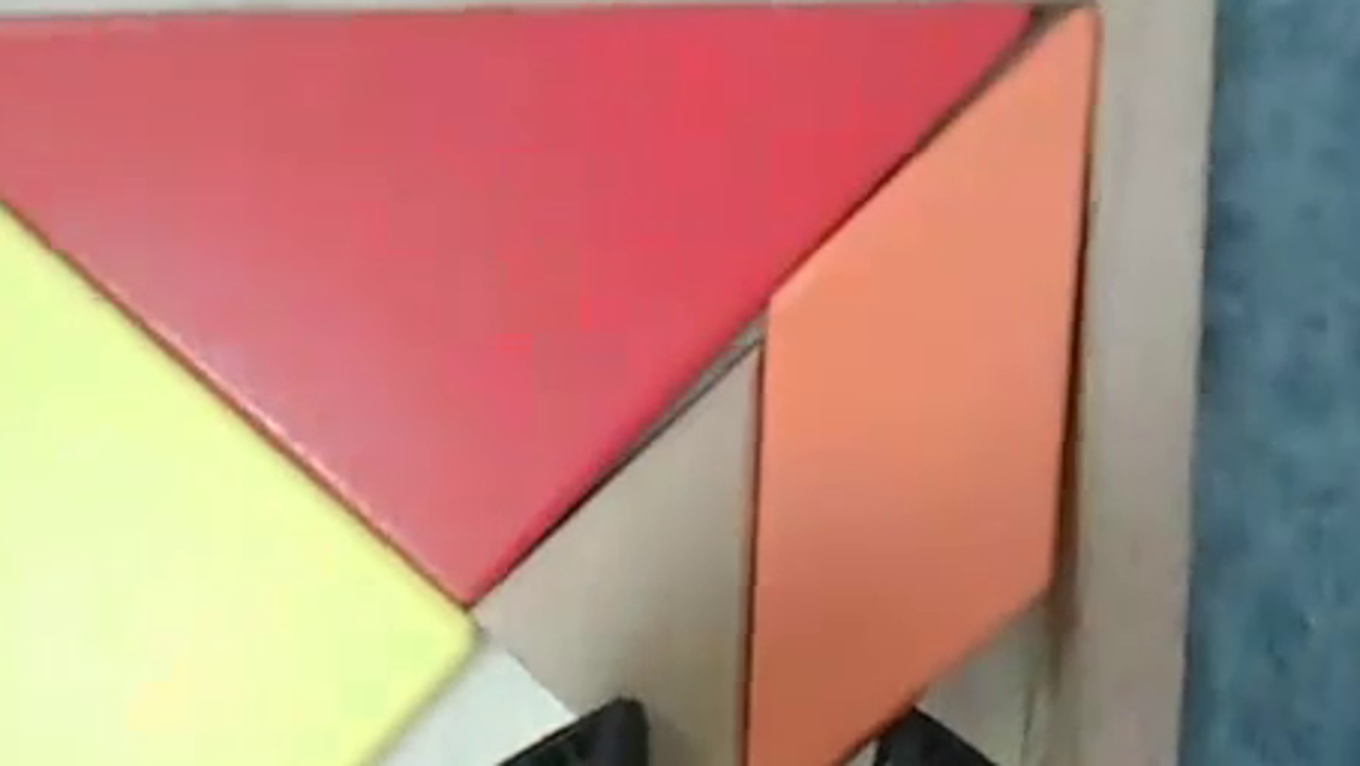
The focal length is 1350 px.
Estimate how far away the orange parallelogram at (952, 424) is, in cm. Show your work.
True size ≈ 2.9 cm
Edges: (760, 411), (1066, 432)
Size in the image = √((1066 - 760)² + (432 - 411)²) = 307 px
Distance from the camera = focal length · true size / size in the image = 1350 · 2.9 / 307 = 12.8 cm
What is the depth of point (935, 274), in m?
0.126
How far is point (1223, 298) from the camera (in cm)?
12.9
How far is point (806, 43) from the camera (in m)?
0.125
